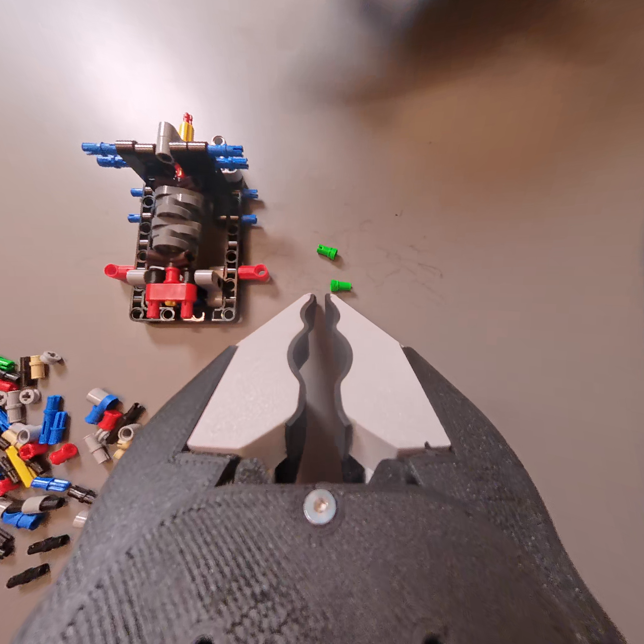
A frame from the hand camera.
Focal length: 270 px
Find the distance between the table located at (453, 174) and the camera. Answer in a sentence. Seen from the camera, the table located at (453, 174) lies at a depth of 6.6 inches.
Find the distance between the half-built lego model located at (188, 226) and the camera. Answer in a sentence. Seen from the camera, the half-built lego model located at (188, 226) lies at a depth of 5.2 inches.
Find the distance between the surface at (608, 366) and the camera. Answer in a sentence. Seen from the camera, the surface at (608, 366) lies at a depth of 6.1 inches.
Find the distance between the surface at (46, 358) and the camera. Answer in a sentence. Seen from the camera, the surface at (46, 358) lies at a depth of 5.6 inches.
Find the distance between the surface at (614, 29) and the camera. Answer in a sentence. Seen from the camera, the surface at (614, 29) lies at a depth of 7.1 inches.
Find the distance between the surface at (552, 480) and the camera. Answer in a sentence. Seen from the camera, the surface at (552, 480) lies at a depth of 5.8 inches.
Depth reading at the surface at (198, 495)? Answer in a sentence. The surface at (198, 495) is at a depth of 2.0 inches.
